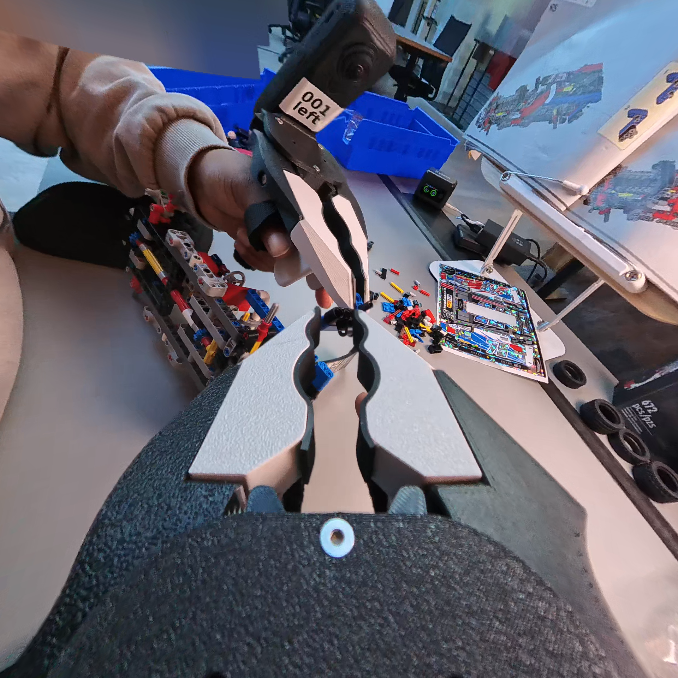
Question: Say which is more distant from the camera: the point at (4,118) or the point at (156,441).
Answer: That's the point at (4,118).

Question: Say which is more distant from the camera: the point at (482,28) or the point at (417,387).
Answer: That's the point at (482,28).

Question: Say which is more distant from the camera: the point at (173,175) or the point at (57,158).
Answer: That's the point at (57,158).

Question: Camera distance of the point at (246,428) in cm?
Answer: Estimated at 7.4 cm.

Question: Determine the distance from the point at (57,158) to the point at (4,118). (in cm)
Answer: Close to 16.9 cm.

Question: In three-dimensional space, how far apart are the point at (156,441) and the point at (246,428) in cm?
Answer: About 2.1 cm, straight-line.

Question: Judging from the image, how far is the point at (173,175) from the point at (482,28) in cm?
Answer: ~593.0 cm

